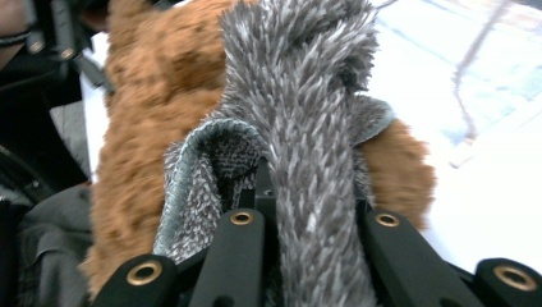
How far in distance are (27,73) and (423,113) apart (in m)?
0.506

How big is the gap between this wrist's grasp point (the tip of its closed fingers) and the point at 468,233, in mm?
163

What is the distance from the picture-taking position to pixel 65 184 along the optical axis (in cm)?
51.9

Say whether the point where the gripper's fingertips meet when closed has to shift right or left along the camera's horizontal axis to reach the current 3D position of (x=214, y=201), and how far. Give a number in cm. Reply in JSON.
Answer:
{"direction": "left", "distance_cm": 2.7}

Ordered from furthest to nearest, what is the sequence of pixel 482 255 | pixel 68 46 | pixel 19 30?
pixel 19 30 → pixel 68 46 → pixel 482 255

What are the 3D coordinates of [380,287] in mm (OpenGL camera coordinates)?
(26, -31, -64)

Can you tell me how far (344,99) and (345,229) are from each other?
37mm

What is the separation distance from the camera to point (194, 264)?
68 millimetres

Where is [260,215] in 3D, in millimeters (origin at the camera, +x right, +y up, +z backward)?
(-3, -17, -75)

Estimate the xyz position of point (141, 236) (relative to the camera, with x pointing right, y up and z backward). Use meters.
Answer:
(-0.044, -0.028, -0.094)

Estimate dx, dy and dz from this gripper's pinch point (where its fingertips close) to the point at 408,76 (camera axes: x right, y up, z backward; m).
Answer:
(0.142, 0.091, -0.190)

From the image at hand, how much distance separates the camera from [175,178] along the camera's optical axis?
9.0cm

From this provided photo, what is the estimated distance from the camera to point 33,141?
45.0cm

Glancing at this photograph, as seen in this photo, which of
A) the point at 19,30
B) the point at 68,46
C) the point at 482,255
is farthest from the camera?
the point at 19,30

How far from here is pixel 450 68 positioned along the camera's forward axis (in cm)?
29.9

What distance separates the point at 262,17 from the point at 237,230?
0.063 metres

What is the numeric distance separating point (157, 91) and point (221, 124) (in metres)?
0.075

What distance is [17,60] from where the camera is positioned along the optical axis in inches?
15.72

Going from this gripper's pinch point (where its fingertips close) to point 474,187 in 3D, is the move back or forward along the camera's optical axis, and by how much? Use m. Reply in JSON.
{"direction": "forward", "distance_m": 0.102}

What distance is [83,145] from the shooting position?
53.49 inches

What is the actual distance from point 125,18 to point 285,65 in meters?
0.208

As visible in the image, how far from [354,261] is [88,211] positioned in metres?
0.394

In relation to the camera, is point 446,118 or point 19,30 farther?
point 19,30

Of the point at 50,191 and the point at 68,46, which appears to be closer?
the point at 68,46

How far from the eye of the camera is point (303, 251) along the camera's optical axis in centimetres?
6.7

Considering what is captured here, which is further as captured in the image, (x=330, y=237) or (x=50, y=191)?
(x=50, y=191)

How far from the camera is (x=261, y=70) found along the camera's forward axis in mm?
85
